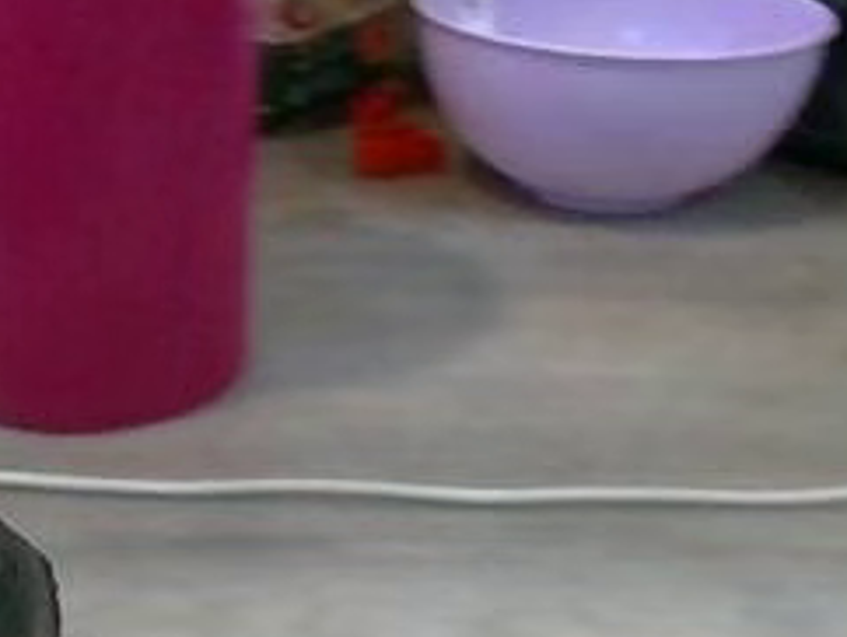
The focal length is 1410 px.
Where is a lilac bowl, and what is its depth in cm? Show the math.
Position in the image: (617, 85)
Edge pixels: (435, 87), (810, 87)
Apparent size = 810 − 435 = 375 px
Real size ≈ 12.2 cm
Depth = focal length × real size ÷ apparent size = 1410 × 12.2 ÷ 375 = 45.9 cm
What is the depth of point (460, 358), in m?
0.39
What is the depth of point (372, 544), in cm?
31.1
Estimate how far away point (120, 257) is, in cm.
33.2
